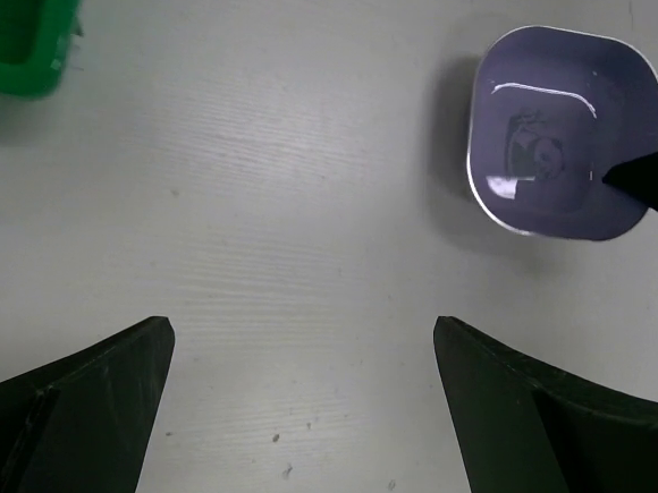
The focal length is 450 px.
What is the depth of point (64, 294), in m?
0.243
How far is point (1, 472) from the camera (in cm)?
7.1
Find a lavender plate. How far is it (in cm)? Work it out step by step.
Pixel: (568, 101)
Opposite edges: (555, 236), (575, 33)
Size in pixels = √((575 − 555)² + (236 − 33)²) = 204 px
Actual size ≈ 14.5 cm
Depth = focal length × actual size ÷ size in pixels = 450 × 14.5 ÷ 204 = 32.0 cm
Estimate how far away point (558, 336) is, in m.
0.397
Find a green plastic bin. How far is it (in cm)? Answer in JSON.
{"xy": [11, 43], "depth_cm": 22.0}
